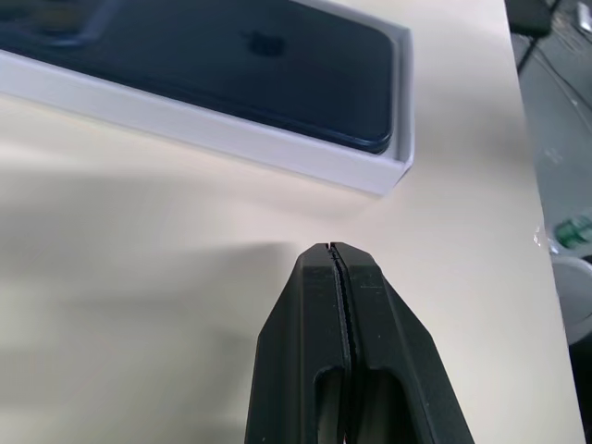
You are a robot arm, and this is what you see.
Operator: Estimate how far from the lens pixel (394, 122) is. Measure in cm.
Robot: ~15.5 cm
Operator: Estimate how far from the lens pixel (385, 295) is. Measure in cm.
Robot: ~7.0 cm
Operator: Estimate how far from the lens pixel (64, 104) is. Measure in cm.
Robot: ~12.6 cm
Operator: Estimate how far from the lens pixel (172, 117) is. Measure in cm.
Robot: ~12.7 cm
